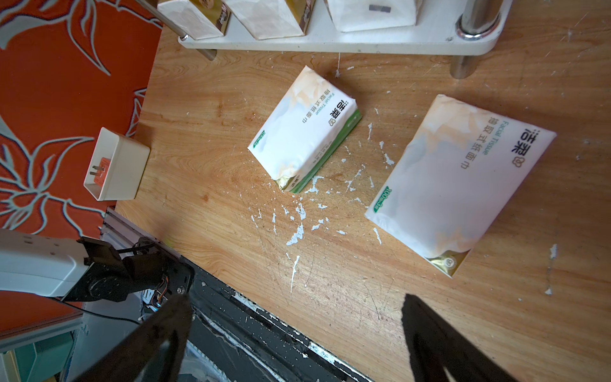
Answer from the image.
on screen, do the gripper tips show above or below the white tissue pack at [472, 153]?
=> Below.
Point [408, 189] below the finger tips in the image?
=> No.
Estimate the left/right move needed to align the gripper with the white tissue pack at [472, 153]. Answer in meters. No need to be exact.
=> Right by 0.15 m.
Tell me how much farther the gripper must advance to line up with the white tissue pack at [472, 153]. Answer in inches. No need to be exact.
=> 5 in.
